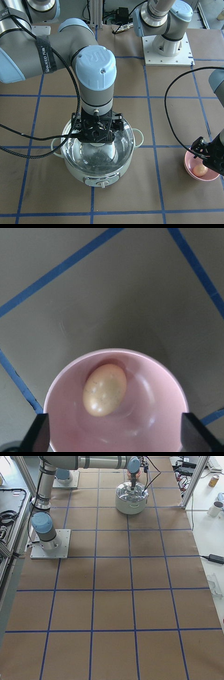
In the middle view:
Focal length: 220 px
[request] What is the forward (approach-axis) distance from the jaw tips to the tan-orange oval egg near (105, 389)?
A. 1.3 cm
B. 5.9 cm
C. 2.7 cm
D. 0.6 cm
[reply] B. 5.9 cm
